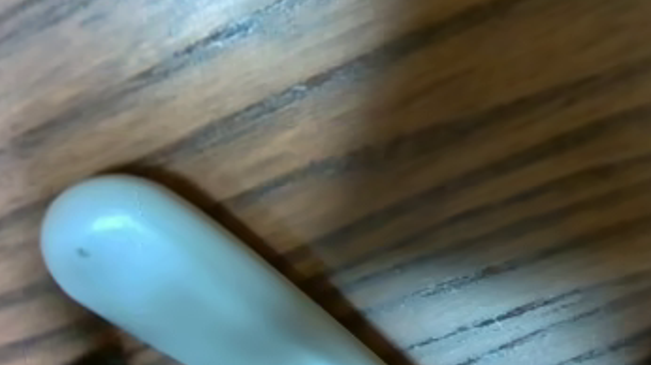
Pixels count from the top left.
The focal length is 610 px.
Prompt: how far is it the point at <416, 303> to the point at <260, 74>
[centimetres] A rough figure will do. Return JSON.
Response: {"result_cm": 4}

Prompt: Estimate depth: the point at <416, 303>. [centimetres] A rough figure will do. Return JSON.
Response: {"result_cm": 9}

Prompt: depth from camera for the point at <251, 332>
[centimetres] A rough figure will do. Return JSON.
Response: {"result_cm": 9}

